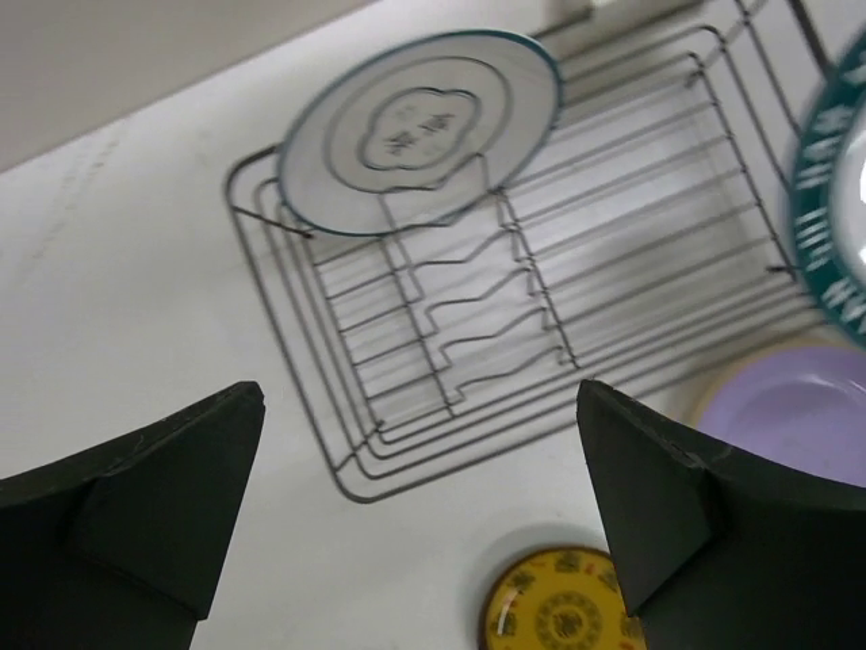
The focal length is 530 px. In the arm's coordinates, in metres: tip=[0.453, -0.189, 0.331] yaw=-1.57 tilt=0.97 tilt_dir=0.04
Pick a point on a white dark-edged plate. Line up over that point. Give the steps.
White dark-edged plate: pixel (828, 179)
Spot straight below the gripper: (449, 378)
Gap right in the picture ≈ 0.169 m
Gap up in the picture ≈ 0.087 m
Picture right, in the arm's axes = (cos(yaw), sin(yaw)) = (cos(-1.57), sin(-1.57)) = (0.001, -1.000)
Picture up, in the arm's axes = (-sin(yaw), cos(yaw)) = (1.000, 0.001)
Move = gap right × picture right + gap up × picture up = 0.169 × (0.001, -1.000) + 0.087 × (1.000, 0.001) = (0.087, -0.169) m
New position = tip + move = (0.453, -0.189) + (0.087, -0.169) = (0.540, -0.358) m
Distance to move = √(0.087² + (-0.169)²) = 0.190 m
Lined up before moving (within 0.02 m)? 0.190 ≥ 0.02, so no
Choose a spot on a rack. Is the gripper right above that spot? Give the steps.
Rack: pixel (627, 264)
Spot straight below the gripper: (449, 378)
Gap right in the picture ≈ 0.154 m
Gap up in the picture ≈ 0.098 m
Picture right, in the arm's axes = (cos(yaw), sin(yaw)) = (cos(-1.57), sin(-1.57)) = (0.001, -1.000)
Picture up, in the arm's axes = (-sin(yaw), cos(yaw)) = (1.000, 0.001)
Move = gap right × picture right + gap up × picture up = 0.154 × (0.001, -1.000) + 0.098 × (1.000, 0.001) = (0.098, -0.154) m
New position = tip + move = (0.453, -0.189) + (0.098, -0.154) = (0.551, -0.343) m
Distance to move = √(0.098² + (-0.154)²) = 0.183 m
Lined up (within 0.02 m)? 0.183 ≥ 0.02, so no
